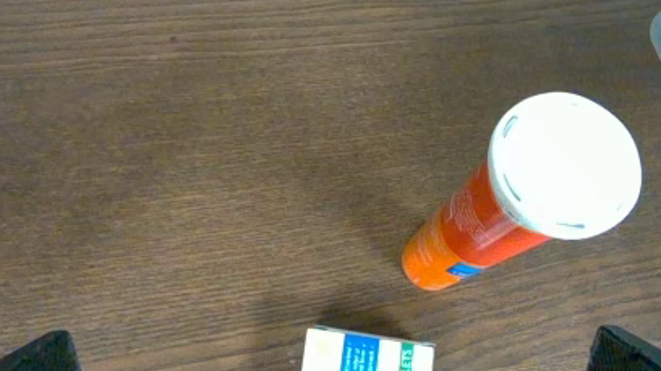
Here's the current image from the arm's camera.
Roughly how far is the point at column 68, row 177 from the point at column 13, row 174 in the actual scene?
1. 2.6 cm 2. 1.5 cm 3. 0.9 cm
1.
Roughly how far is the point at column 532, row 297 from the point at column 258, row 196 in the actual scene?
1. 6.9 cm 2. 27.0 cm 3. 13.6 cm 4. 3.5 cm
3.
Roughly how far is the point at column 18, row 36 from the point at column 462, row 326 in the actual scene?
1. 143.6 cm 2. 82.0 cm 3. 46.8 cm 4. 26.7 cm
4.
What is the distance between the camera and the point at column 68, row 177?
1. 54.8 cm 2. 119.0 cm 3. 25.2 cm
3.
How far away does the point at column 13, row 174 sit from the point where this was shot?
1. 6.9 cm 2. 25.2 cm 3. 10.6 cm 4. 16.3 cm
2.
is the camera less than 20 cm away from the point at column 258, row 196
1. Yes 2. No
2.
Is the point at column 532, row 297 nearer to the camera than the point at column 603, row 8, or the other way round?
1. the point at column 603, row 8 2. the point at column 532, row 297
2.
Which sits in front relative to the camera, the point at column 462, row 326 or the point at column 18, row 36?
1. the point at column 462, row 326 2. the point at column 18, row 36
1.
